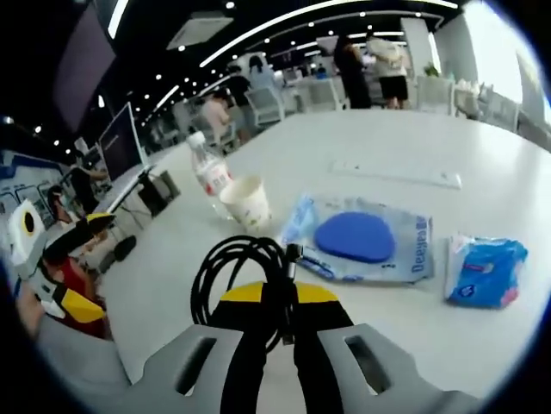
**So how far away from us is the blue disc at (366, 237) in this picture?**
21.1 centimeters

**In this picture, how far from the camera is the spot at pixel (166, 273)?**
28.0 centimeters

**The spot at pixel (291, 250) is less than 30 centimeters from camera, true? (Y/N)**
Y

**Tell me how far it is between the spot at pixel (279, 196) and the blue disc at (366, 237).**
19.7 centimeters

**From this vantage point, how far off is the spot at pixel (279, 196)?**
36.3 centimeters

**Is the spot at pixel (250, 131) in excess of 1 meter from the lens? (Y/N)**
Y

